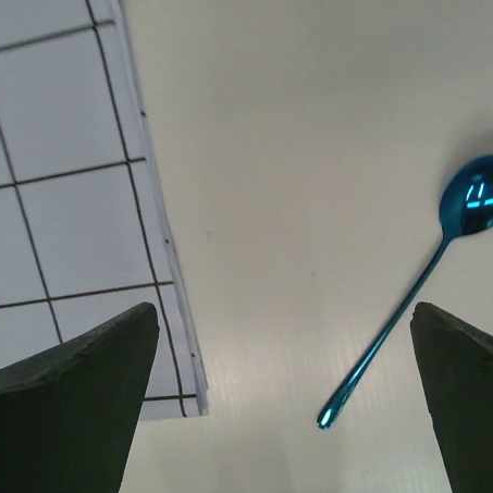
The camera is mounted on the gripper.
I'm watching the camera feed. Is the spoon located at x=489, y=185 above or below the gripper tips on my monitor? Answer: above
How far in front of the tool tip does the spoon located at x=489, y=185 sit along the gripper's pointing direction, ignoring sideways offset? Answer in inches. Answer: about 3.7 in
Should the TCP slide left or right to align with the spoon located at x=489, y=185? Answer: right
